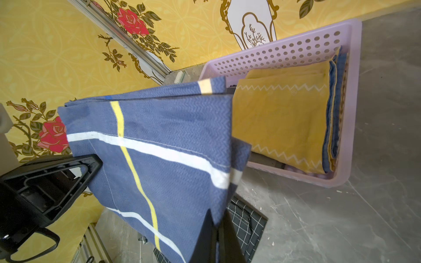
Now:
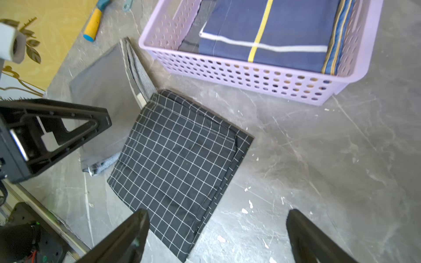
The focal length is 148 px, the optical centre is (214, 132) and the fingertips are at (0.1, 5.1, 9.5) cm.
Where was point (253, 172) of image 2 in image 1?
[270, 258]
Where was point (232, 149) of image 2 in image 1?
[248, 232]
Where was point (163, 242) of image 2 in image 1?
out of view
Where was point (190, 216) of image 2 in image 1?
out of view
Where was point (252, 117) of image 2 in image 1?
[264, 196]
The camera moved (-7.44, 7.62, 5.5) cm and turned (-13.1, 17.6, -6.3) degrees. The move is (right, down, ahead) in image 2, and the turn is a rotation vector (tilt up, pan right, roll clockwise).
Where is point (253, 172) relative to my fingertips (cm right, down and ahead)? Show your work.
In image 1: (270, 258)
Lens distortion: small
Without the rotation = (270, 258) rotated by (13.1, -17.6, 6.3) degrees = (208, 206)
Shift in x = 208 - 253 = -45 px
Pixels from centre = 208 - 214 = -6 px
Depth = (focal length * move right - pixels from centre * move ahead) / shift = (148 * (-7.44) - (-6) * 5.5) / (-45) = (-1101.12 - (-33)) / (-45) = -1068.12 / (-45) = 23.7 cm
Right of the camera: about 6.2 cm
Down from the camera: about 6.0 cm
From the fingertips = (right, down, depth) - fingertips = (6.2, 6.0, 23.7) - (0.1, 5.1, 9.5) = (6.1, 0.9, 14.2) cm
Between the fingers? no
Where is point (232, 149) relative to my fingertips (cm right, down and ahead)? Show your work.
In image 1: (248, 232)
Lens distortion: small
Without the rotation = (248, 232) rotated by (13.1, -17.6, 6.3) degrees = (193, 188)
Shift in x = 193 - 232 = -39 px
Pixels from centre = 193 - 214 = -21 px
Depth = (focal length * move right - pixels from centre * move ahead) / shift = (148 * (-7.44) - (-21) * 5.5) / (-39) = (-1101.12 - (-115.5)) / (-39) = -985.62 / (-39) = 25.3 cm
Right of the camera = (x - centre x) * depth / focal length = (232 - 214) * 25.3 / 148 = 3.1 cm
Down from the camera = (y - centre y) * depth / focal length = (149 - 132) * 25.3 / 148 = 2.9 cm
From the fingertips = (right, down, depth) - fingertips = (3.1, 2.9, 25.3) - (0.1, 5.1, 9.5) = (3.0, -2.2, 15.8) cm
Between the fingers? no
